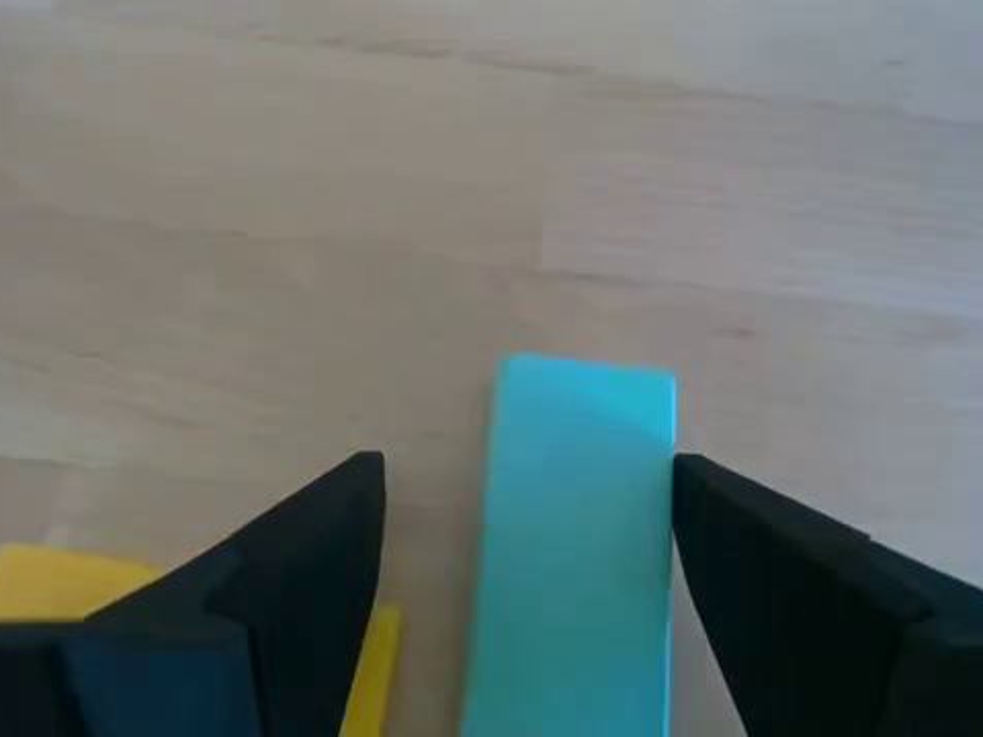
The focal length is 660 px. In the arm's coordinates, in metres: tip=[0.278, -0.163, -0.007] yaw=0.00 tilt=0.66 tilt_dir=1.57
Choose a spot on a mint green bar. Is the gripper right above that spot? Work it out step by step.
Mint green bar: pixel (570, 531)
Where the gripper would land: (538, 473)
Offset right in the picture ≈ 0.004 m
Offset up in the picture ≈ -0.009 m
Picture right, in the arm's axes = (cos(yaw), sin(yaw)) = (cos(0.00), sin(0.00)) = (1.000, 0.000)
Picture up, in the arm's axes = (-sin(yaw), cos(yaw)) = (0.000, 1.000)
Move = offset right × picture right + offset up × picture up = 0.004 × (1.000, 0.000) + (-0.009) × (0.000, 1.000) = (0.004, -0.009) m
Goal = tip + move = (0.278, -0.163) + (0.004, -0.009) = (0.282, -0.172) m
Length of the move = √(0.004² + (-0.009)²) = 0.010 m
Lined up (within 0.02 m)? 0.010 < 0.02, so yes
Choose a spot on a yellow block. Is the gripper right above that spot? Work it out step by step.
Yellow block: pixel (48, 584)
Where the gripper would land: (538, 473)
Offset right in the picture ≈ -0.078 m
Offset up in the picture ≈ -0.018 m
Picture right, in the arm's axes = (cos(yaw), sin(yaw)) = (cos(0.00), sin(0.00)) = (1.000, 0.000)
Picture up, in the arm's axes = (-sin(yaw), cos(yaw)) = (0.000, 1.000)
Move = offset right × picture right + offset up × picture up = -0.078 × (1.000, 0.000) + (-0.018) × (0.000, 1.000) = (-0.078, -0.018) m
Goal = tip + move = (0.278, -0.163) + (-0.078, -0.018) = (0.200, -0.181) m
Length of the move = √((-0.078)² + (-0.018)²) = 0.080 m
Lined up (within 0.02 m)? 0.080 ≥ 0.02, so no
